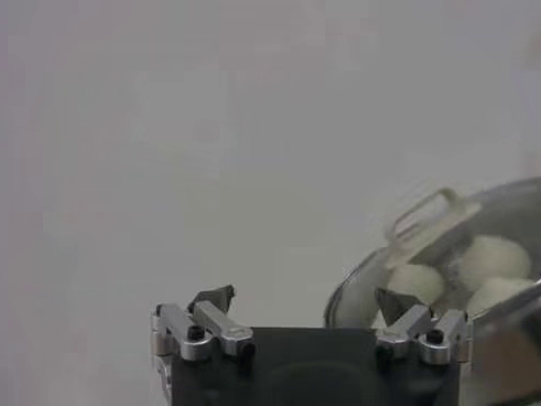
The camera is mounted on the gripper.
**What depth does the camera see pixel (474, 351) at? Use a full sentence.**
Pixel (474, 351) is at a depth of 9.9 inches.

**what depth is pixel (532, 338) at
Use a full sentence.**
The distance between the lens and pixel (532, 338) is 9.4 inches.

**What depth does the camera see pixel (176, 25) at? Use a full sentence.**
The distance between the lens and pixel (176, 25) is 28.1 inches.

**Estimate the distance that separates pixel (532, 338) and pixel (349, 141). Use a full sentence.**
A string stretched from pixel (532, 338) to pixel (349, 141) would measure 20.3 inches.

